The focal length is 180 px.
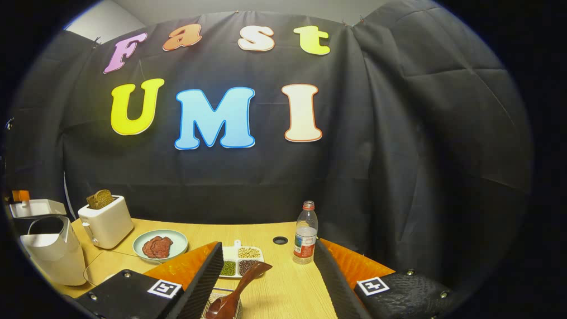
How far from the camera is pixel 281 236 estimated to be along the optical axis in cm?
61.1

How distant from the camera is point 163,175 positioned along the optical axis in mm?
664

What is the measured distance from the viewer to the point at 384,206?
60.2 centimetres

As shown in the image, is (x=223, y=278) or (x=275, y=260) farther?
(x=275, y=260)

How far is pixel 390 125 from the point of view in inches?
25.11

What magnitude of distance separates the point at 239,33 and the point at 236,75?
325 millimetres

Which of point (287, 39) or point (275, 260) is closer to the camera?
point (275, 260)

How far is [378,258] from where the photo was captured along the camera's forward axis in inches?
22.36

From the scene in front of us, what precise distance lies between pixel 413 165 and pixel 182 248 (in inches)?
34.65

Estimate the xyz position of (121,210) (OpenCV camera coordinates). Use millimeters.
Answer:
(-616, 218, 449)

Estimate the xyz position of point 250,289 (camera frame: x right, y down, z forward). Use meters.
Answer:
(-0.070, 0.357, 0.321)

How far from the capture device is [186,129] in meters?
0.68

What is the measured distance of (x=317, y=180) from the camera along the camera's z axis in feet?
2.66

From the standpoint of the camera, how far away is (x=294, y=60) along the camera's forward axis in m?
0.77

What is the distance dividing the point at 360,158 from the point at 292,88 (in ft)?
1.50

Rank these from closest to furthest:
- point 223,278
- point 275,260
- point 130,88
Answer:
point 223,278 → point 275,260 → point 130,88

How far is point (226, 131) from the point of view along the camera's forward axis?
72.0cm

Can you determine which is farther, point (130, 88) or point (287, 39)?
point (287, 39)

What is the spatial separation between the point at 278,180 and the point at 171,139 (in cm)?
51.6

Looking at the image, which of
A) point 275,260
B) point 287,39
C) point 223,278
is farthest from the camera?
point 287,39

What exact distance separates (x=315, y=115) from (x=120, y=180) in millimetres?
1010

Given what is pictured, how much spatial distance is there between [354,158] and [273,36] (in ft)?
2.67

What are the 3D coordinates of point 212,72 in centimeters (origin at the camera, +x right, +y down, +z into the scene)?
(-31.4, -46.3, 69.2)
